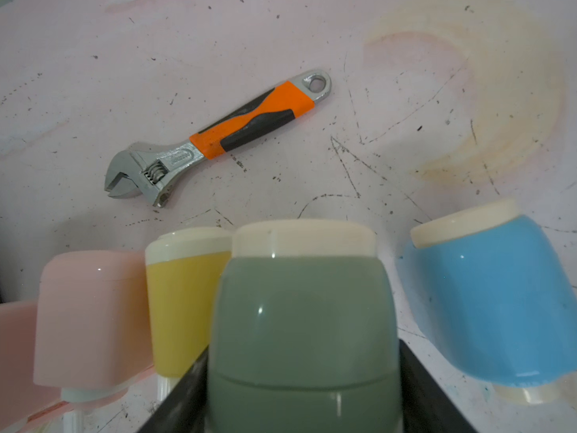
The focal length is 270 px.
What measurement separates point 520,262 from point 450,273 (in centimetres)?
2.6

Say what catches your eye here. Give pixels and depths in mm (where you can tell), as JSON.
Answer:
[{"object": "orange-handled wrench", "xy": [219, 138], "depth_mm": 212}, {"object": "yellow sharpener", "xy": [181, 299], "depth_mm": 129}, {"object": "green pencil sharpener", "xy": [300, 304]}]

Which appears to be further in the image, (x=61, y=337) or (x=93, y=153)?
(x=93, y=153)

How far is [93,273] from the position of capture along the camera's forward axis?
147 millimetres

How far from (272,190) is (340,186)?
2.14 inches

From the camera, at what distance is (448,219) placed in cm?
11.4

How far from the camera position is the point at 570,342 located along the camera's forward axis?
0.10m

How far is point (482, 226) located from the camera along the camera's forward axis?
0.347 feet

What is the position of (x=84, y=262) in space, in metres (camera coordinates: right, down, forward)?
(-0.107, 0.023, 0.149)

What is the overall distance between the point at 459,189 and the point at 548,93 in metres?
0.09

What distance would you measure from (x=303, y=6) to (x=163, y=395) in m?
0.28

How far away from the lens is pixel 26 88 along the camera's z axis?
0.28 meters

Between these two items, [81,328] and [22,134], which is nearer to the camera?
[81,328]

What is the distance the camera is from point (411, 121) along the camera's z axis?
19.5 cm

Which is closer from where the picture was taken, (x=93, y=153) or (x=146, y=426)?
(x=146, y=426)

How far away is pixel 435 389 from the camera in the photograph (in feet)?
0.23

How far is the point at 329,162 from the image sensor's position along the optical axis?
206mm

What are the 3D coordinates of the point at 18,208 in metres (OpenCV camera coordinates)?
(-0.250, -0.007, 0.264)
